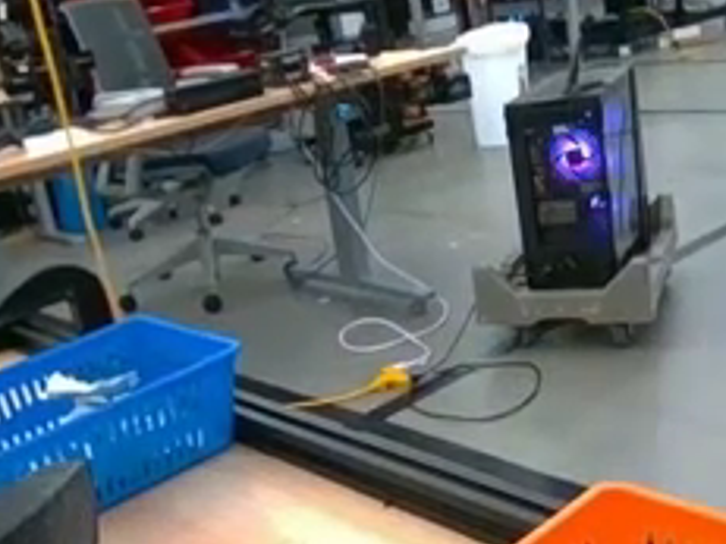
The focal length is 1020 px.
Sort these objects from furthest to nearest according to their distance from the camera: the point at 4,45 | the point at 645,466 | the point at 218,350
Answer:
the point at 4,45 > the point at 645,466 > the point at 218,350

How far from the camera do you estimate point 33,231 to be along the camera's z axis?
3.52m

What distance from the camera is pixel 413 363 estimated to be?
256.1 cm

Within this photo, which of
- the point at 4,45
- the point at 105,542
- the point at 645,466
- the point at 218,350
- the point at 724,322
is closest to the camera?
the point at 105,542

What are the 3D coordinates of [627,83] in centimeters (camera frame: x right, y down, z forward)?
(64.4, -45.8, 250.6)

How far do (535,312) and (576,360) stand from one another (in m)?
0.20

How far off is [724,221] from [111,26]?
1897mm

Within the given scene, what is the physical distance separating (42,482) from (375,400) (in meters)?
2.33

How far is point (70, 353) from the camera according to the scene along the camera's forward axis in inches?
23.20

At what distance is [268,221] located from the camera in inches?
157.79

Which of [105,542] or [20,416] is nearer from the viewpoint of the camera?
[105,542]

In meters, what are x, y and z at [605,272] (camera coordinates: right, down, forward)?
(0.589, 0.003, 2.480)

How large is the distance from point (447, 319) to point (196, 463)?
2286 mm

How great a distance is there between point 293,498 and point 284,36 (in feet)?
9.30

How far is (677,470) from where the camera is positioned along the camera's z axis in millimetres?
1884

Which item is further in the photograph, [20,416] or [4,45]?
[4,45]

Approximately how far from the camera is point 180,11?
375.9cm

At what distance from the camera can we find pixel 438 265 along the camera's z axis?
10.691 feet

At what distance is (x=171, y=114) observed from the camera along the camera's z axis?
2436 mm

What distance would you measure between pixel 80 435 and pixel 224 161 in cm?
349.0

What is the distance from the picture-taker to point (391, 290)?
9.718ft

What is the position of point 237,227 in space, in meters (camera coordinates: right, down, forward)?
(-0.500, -0.170, 4.057)

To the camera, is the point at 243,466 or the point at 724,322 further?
the point at 724,322
